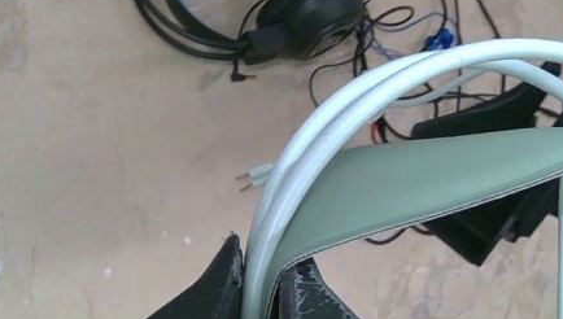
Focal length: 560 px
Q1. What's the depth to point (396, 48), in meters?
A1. 0.636 m.

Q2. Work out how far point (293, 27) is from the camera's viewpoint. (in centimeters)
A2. 49.6 cm.

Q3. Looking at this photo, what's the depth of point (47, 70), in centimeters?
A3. 47.6 cm.

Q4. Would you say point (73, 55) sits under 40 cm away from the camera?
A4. No.

